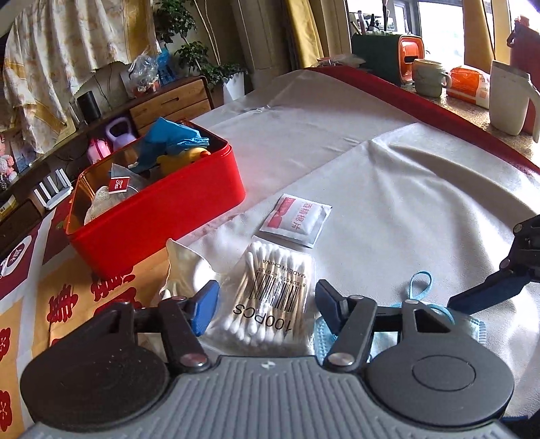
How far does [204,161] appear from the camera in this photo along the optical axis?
0.21 meters

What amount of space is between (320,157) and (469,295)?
0.759 ft

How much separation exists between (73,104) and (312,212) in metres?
1.78

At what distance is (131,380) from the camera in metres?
0.04

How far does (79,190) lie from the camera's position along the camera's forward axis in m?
0.26

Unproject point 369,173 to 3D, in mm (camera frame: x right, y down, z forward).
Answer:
(108, -55, 249)

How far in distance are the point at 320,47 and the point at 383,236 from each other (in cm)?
170.1

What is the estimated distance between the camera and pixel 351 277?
6.61 inches

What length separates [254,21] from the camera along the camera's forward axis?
1.29 m

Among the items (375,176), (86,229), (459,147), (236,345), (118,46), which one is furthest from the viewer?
(118,46)

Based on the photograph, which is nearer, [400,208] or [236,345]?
[236,345]

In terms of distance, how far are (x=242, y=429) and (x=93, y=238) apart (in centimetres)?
20.8

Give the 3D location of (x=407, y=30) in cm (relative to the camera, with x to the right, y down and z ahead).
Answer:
(150.4, -208.7, 177.7)

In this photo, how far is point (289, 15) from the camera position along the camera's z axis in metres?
1.20

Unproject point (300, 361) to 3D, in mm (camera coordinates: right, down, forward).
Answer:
(8, 34, 56)

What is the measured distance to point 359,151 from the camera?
274mm

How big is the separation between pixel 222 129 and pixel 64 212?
1.097ft

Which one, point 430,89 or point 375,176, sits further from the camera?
point 430,89

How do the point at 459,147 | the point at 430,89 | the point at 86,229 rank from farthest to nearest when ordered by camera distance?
the point at 430,89 > the point at 459,147 > the point at 86,229

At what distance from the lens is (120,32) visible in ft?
3.46

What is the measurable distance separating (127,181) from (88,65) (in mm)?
1587

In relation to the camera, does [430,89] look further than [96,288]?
Yes

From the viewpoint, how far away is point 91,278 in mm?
216
